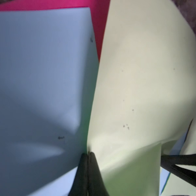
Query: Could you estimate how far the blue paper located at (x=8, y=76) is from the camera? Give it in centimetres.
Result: 6.0
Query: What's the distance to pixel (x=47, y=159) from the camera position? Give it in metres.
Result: 0.082
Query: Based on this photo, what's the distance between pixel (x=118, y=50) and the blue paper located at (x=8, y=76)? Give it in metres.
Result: 0.076
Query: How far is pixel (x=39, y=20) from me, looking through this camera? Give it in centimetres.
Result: 6.4
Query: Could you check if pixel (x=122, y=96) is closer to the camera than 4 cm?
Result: No.
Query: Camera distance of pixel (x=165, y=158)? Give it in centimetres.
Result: 14.3
